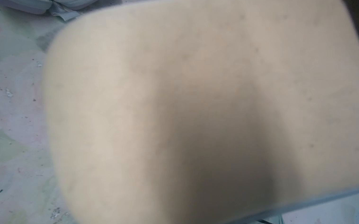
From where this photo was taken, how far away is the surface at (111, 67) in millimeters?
The surface at (111, 67) sits about 58 mm away.
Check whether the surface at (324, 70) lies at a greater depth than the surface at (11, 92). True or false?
false
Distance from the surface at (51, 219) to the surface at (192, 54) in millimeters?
It's about 225 mm.
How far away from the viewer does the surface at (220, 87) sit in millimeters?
About 57 mm from the camera.
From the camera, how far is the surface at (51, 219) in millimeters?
About 179 mm.
